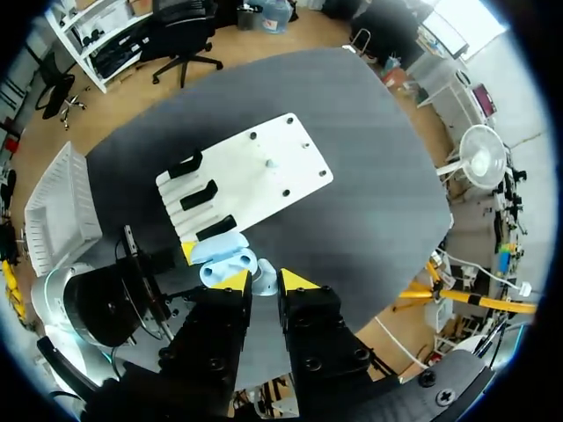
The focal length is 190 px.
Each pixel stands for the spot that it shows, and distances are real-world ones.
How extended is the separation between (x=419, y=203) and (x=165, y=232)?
583mm

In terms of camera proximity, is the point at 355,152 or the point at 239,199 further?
the point at 355,152

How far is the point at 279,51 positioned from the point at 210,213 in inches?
66.71

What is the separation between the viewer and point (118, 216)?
0.925ft

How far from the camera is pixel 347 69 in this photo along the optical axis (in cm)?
40.0

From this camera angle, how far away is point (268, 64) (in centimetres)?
36.5

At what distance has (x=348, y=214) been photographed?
34.0cm

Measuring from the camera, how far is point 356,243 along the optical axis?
0.336 meters

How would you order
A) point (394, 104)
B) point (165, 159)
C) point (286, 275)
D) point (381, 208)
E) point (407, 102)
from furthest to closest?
point (407, 102)
point (394, 104)
point (381, 208)
point (165, 159)
point (286, 275)

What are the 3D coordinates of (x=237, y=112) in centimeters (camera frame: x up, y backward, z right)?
(18.4, -33.7, -6.6)

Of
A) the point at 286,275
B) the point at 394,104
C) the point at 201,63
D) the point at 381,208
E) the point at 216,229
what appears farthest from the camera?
the point at 201,63

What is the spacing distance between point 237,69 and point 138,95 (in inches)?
53.96

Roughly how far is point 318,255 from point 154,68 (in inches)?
76.10

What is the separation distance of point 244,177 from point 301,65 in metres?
0.340

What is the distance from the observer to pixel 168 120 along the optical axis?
0.318 metres

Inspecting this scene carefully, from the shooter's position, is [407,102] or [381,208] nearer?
[381,208]

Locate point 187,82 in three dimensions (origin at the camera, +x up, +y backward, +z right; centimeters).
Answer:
(94.6, -110.0, -64.0)

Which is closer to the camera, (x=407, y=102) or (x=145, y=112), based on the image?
(x=145, y=112)

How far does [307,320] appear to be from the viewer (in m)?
0.069

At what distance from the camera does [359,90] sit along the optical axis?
39.2 centimetres

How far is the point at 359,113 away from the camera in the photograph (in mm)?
377

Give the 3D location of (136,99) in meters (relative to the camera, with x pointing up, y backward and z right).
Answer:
(0.865, -1.047, -1.102)

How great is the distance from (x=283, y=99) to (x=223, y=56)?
139.1 centimetres
